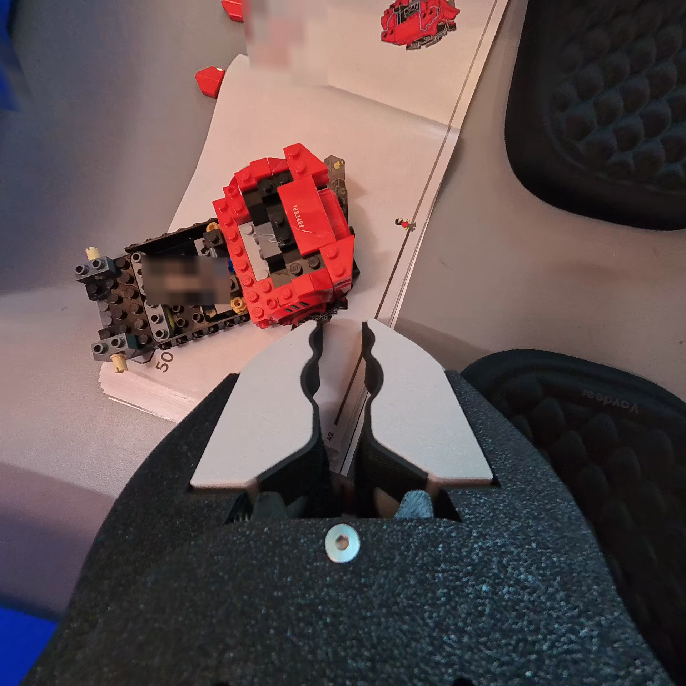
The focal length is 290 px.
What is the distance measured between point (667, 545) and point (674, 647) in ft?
0.12

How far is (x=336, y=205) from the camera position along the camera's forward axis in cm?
12.8

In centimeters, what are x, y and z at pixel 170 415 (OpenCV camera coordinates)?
(-8.6, 3.6, 14.4)

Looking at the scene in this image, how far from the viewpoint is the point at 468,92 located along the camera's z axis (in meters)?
0.16

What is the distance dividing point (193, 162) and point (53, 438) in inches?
6.35

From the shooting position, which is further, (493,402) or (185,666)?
(493,402)

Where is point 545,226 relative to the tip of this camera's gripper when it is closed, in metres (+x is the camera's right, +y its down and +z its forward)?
(0.109, -0.054, 0.010)

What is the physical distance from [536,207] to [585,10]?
9.8 centimetres

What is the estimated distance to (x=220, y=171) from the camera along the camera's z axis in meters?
0.16

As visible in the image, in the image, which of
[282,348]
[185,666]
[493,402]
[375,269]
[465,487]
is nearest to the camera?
[185,666]

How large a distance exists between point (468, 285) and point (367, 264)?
0.177 ft

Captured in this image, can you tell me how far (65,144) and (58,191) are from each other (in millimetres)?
28

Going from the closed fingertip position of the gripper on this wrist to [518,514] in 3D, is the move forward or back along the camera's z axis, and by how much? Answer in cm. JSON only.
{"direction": "back", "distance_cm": 8.7}

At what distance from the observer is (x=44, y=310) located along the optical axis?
0.15 meters

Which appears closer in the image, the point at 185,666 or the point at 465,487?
the point at 185,666

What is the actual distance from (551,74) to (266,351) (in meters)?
0.20

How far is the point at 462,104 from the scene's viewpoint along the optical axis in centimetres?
16.1

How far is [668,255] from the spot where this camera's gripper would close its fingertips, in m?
0.18

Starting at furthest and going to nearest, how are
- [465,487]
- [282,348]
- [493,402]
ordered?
[493,402], [282,348], [465,487]

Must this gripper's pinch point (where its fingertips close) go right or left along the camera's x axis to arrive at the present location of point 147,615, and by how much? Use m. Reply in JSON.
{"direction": "left", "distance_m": 0.028}

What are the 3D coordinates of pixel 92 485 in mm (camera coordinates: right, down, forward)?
(-122, 70, 141)

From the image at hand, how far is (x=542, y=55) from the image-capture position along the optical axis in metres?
0.15

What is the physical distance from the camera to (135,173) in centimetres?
15.9

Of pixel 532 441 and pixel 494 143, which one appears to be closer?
pixel 532 441

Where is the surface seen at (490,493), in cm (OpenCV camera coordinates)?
(3.1, 3.2, 6.1)

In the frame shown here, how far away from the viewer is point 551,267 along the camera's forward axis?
0.15 meters

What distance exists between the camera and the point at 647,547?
118 mm
